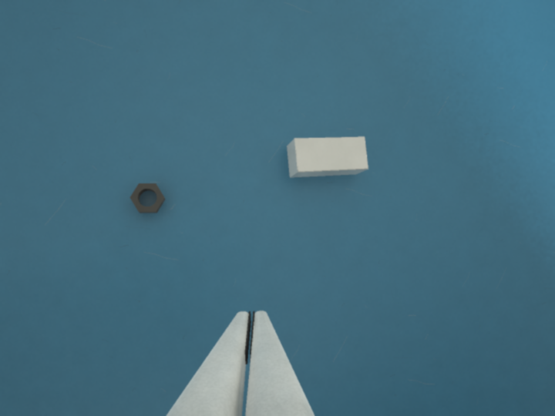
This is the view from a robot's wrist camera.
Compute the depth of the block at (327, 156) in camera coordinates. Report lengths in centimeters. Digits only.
27.5
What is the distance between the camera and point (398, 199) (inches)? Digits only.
12.2
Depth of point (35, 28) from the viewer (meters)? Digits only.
0.258
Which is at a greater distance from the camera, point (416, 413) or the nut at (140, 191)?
point (416, 413)
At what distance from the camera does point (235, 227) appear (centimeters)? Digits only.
27.6
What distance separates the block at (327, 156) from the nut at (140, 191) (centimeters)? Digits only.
13.2
